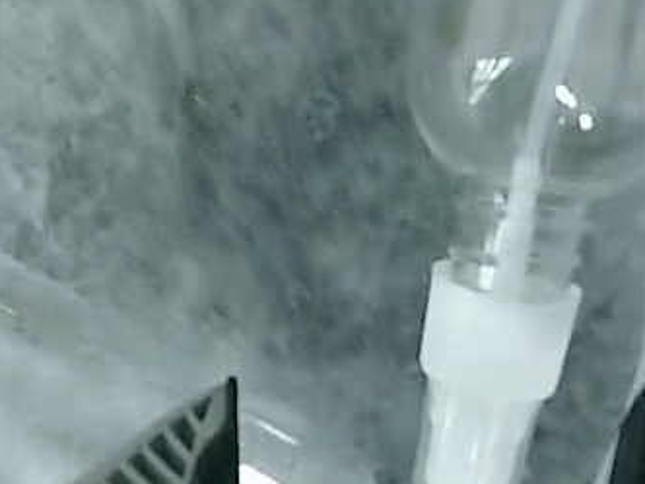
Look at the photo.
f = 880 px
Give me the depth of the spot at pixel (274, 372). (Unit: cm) 16.1 cm
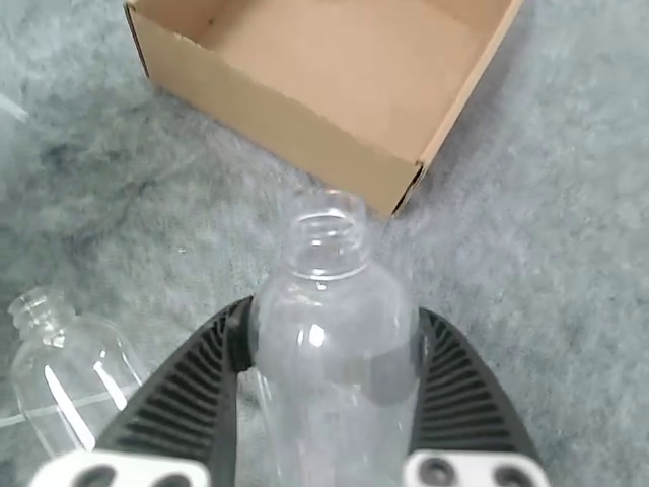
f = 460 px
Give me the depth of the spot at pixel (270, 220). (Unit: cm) 23.9 cm
